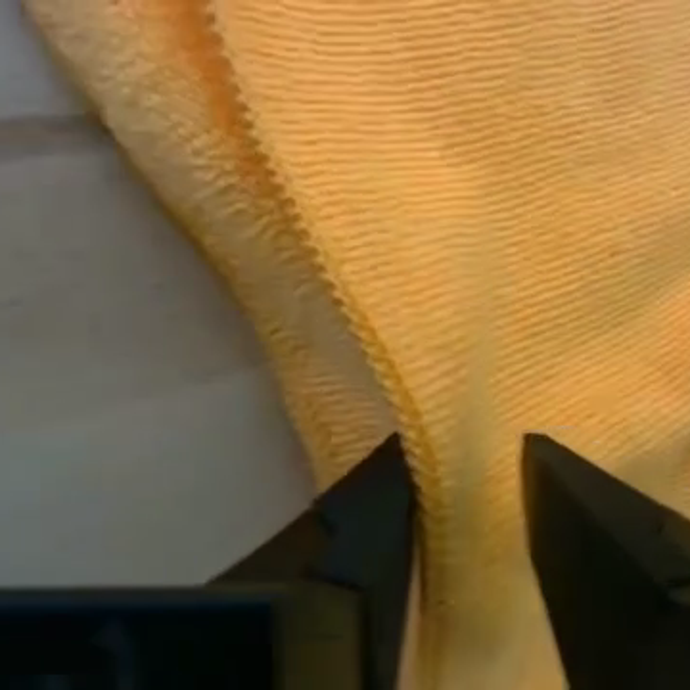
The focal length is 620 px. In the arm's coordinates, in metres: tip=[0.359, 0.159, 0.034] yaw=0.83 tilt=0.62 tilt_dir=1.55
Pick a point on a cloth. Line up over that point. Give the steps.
Cloth: pixel (464, 478)
Going straight down, the gripper lands at: (468, 457)
Offset right in the image ~ -0.001 m
Offset up in the image ~ -0.004 m
Image right, in the arm's axes = (cos(yaw), sin(yaw)) = (cos(0.83), sin(0.83)) = (0.675, 0.738)
Image up, in the arm's axes = (-sin(yaw), cos(yaw)) = (-0.738, 0.675)
Move = offset right * image right + offset up * image up = -0.001 * (0.675, 0.738) + (-0.004) * (-0.738, 0.675) = (0.002, -0.003) m
New position = tip + move = (0.359, 0.159) + (0.002, -0.003) = (0.361, 0.156) m
Length of the move = sqrt(0.002**2 + (-0.003)**2) = 0.004 m
Lined up to begin with (within 0.02 m)? 0.004 < 0.02, so yes
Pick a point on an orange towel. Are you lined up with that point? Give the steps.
Orange towel: pixel (470, 432)
Going straight down, the gripper lands at: (468, 457)
Offset right in the image ~ 0.003 m
Offset up in the image ~ 0.004 m
Image right, in the arm's axes = (cos(yaw), sin(yaw)) = (cos(0.83), sin(0.83)) = (0.675, 0.738)
Image up, in the arm's axes = (-sin(yaw), cos(yaw)) = (-0.738, 0.675)
Move = offset right * image right + offset up * image up = 0.003 * (0.675, 0.738) + 0.004 * (-0.738, 0.675) = (-0.001, 0.005) m
New position = tip + move = (0.359, 0.159) + (-0.001, 0.005) = (0.358, 0.164) m
Length of the move = sqrt((-0.001)**2 + 0.005**2) = 0.005 m
Lined up (within 0.02 m)? 0.005 < 0.02, so yes
